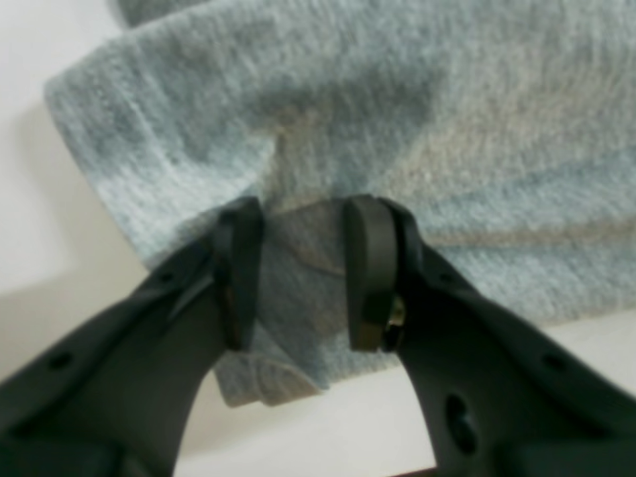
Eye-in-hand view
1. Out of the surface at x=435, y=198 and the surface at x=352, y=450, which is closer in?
surface at x=435, y=198
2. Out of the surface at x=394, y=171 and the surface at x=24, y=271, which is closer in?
surface at x=394, y=171
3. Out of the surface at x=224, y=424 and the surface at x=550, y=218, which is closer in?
surface at x=550, y=218
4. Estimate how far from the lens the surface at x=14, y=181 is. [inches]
4.8
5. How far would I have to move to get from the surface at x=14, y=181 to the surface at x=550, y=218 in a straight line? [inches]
6.8
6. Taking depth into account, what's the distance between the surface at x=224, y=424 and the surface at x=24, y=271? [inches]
3.7
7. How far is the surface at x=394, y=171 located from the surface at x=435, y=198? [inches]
0.6
